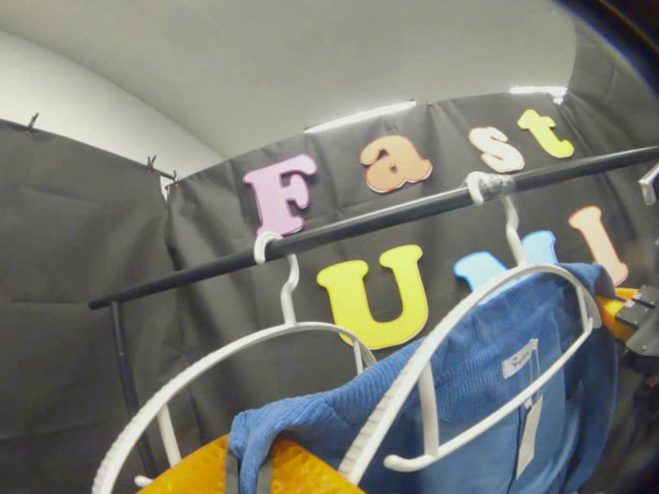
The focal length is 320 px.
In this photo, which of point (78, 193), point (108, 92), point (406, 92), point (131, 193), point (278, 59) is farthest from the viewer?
point (406, 92)

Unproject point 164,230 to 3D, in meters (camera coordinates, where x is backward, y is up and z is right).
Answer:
(-1.137, 0.089, -0.671)

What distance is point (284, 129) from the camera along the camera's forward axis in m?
2.63

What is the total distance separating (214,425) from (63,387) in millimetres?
538

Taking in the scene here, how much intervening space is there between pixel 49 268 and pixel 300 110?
2.38m

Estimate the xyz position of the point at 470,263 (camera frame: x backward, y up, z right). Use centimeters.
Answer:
(-88.0, -4.5, 44.0)

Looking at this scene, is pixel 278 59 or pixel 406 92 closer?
pixel 278 59

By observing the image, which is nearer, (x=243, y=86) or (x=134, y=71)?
(x=134, y=71)

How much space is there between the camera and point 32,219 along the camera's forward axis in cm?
59.4

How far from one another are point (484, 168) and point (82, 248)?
136.7 centimetres

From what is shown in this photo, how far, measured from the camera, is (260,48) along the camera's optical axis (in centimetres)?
170.4

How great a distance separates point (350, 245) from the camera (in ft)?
3.28

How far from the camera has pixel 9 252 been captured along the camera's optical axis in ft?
1.61

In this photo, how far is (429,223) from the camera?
961 mm

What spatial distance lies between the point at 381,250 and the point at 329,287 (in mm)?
211

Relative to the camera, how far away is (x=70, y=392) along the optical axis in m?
0.51

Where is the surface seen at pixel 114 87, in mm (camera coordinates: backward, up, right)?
(-1441, 1295, -1310)

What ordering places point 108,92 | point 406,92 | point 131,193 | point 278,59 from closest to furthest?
point 131,193 < point 108,92 < point 278,59 < point 406,92

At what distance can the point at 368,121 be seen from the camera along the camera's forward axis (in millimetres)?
1155

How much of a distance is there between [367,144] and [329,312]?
0.71 metres

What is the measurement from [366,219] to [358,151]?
3.079ft

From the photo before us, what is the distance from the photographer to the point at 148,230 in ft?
3.45

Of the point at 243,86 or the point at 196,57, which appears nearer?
the point at 196,57
